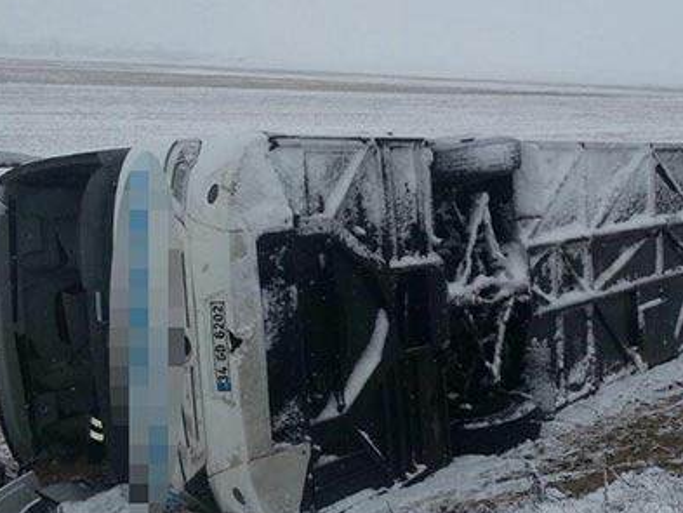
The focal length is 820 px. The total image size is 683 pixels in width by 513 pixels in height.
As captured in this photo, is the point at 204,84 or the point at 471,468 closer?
the point at 471,468

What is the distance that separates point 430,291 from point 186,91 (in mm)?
34493

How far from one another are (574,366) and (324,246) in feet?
8.58

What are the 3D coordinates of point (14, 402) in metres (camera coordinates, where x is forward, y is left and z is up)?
(5.91, 2.23, -1.01)

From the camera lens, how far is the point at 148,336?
13.6 feet

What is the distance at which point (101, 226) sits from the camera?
474 cm

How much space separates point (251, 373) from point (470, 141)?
216cm

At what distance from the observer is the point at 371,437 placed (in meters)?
4.48

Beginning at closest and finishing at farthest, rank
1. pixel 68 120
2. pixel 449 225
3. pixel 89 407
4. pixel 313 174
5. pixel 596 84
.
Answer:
pixel 313 174
pixel 449 225
pixel 89 407
pixel 68 120
pixel 596 84

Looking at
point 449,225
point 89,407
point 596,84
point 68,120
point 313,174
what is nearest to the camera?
point 313,174

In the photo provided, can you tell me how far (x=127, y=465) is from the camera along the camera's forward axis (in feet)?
14.5

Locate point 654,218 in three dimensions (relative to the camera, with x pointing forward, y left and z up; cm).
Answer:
(685, -268, 33)

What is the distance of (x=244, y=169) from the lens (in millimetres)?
3965

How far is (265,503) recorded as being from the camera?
400 centimetres

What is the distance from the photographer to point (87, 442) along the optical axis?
20.7 ft

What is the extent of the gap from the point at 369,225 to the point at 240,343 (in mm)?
1005

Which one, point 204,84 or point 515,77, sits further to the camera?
point 515,77

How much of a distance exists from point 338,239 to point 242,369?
0.83 m

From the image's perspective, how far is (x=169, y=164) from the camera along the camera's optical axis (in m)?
4.31

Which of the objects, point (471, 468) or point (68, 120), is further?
point (68, 120)

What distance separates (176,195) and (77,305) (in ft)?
6.87

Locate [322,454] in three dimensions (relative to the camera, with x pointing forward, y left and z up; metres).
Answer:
(4.25, 0.09, -1.02)

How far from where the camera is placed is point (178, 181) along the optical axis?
13.9 ft
